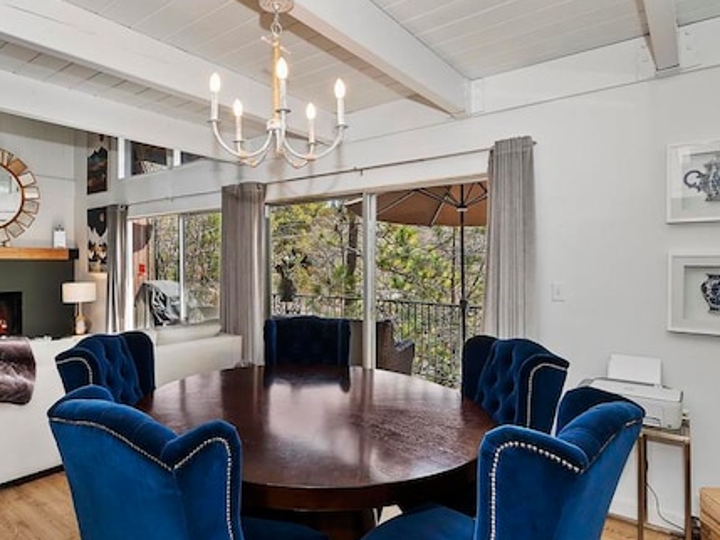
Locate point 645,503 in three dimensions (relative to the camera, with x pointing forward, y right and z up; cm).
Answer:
(261, 133, -111)

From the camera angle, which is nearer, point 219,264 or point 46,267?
point 219,264

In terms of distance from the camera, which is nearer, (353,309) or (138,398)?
(138,398)

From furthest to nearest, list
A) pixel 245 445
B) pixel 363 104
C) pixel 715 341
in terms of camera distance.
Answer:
pixel 363 104 > pixel 715 341 > pixel 245 445

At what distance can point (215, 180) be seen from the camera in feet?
16.1

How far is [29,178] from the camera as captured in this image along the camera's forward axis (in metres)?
5.95

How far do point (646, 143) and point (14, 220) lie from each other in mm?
6602

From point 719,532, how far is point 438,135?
2517mm

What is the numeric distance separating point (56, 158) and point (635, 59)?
661 cm

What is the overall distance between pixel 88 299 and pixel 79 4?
15.1ft

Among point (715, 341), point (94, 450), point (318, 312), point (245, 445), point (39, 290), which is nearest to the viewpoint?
point (94, 450)

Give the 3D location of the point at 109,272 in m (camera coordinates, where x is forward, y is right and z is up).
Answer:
(5.90, -3.15, -0.03)

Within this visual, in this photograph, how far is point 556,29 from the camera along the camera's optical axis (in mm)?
2696

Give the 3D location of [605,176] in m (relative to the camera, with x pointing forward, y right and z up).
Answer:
(2.97, 1.33, 0.52)

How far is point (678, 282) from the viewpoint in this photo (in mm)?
2772

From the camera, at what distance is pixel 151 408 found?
1.85m

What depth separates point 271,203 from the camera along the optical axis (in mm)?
4561

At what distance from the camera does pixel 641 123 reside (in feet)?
9.40

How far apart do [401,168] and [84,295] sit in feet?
14.4

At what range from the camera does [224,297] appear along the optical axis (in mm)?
4605

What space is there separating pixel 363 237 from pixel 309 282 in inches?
29.4

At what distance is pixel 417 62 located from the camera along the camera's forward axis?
2.69 metres
